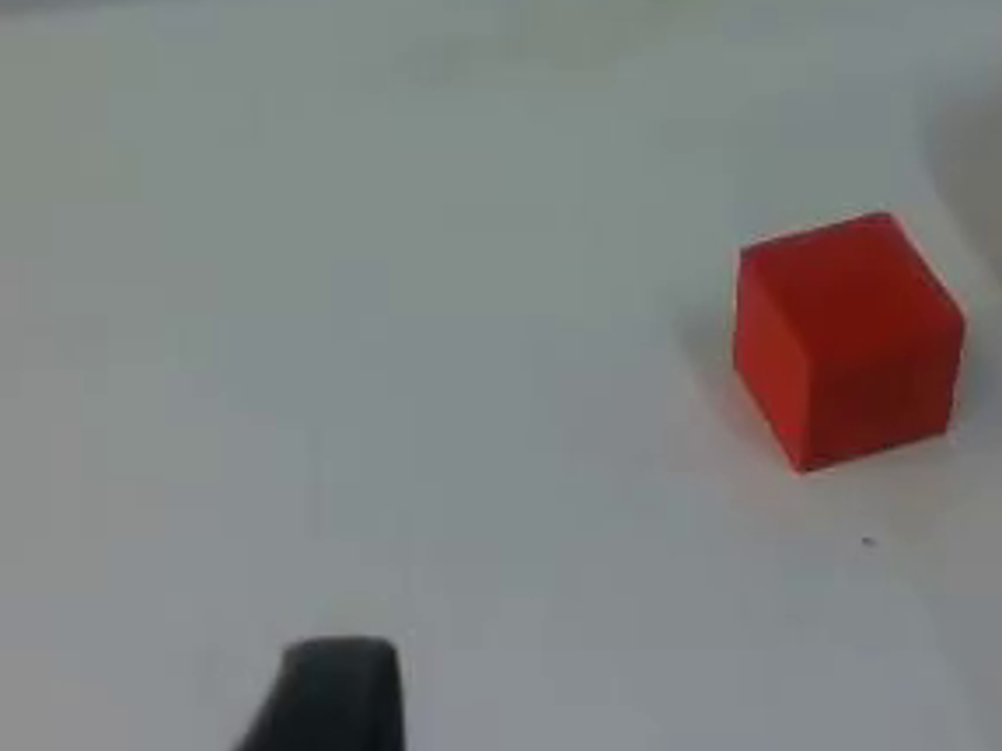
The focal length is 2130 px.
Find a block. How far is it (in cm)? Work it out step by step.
Location: (850, 330)
Edge pixels: (817, 230), (878, 449)
Size in pixels = √((878 - 817)² + (449 - 230)²) = 227 px
True size ≈ 6.4 cm
Depth = focal length · true size / size in pixels = 2130 · 6.4 / 227 = 60.1 cm
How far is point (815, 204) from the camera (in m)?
0.697
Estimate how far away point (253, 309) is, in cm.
66.7
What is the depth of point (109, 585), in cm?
58.6
